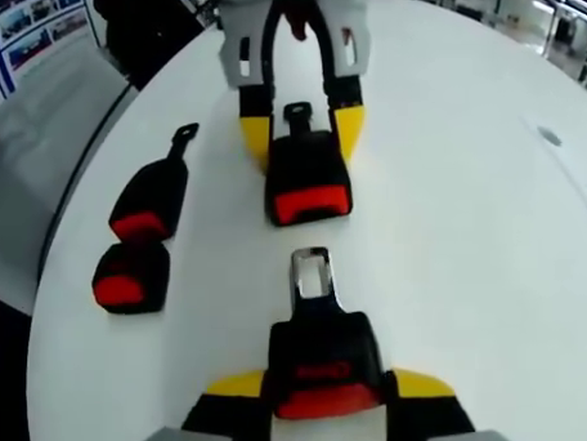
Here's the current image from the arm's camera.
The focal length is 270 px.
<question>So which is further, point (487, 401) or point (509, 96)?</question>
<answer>Point (509, 96)</answer>
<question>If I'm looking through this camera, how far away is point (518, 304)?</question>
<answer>12.0 cm</answer>
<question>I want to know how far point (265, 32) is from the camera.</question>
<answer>14.3 cm</answer>
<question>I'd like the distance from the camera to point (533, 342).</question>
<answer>10.3 cm</answer>
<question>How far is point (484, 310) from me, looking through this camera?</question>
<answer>12.3 cm</answer>
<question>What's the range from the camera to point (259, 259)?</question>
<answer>16.5 cm</answer>
